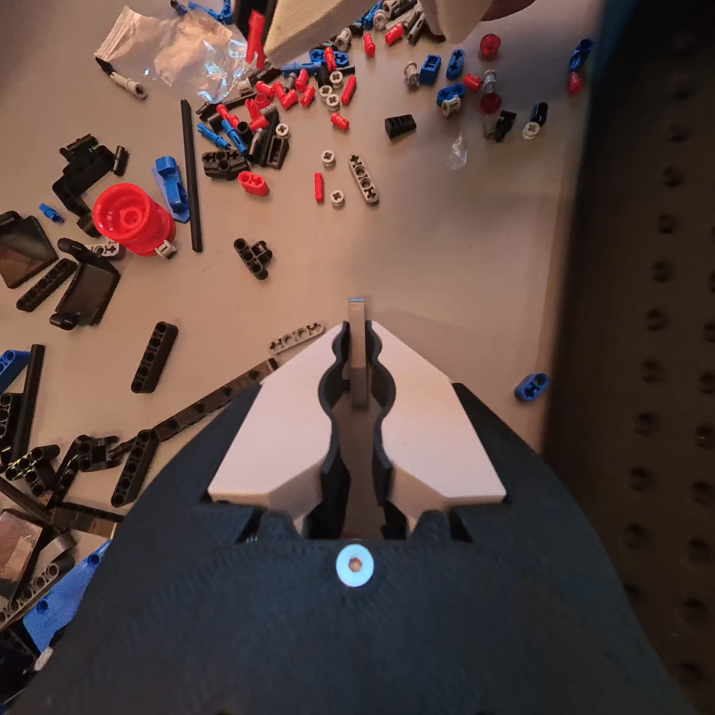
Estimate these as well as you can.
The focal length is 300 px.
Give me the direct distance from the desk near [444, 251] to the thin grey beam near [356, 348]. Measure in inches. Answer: Approximately 2.8 inches
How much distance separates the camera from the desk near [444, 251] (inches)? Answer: Approximately 6.3 inches
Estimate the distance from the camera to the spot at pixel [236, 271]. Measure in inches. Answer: Approximately 6.6 inches
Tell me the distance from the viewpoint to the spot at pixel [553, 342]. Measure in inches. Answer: Approximately 5.9 inches
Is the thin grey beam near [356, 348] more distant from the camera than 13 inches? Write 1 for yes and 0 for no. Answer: 0
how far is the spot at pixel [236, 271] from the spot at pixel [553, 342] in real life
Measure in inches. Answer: Approximately 6.7 inches
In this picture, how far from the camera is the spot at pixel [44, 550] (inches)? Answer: Approximately 5.8 inches
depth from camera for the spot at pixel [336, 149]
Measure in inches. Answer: Approximately 6.7 inches
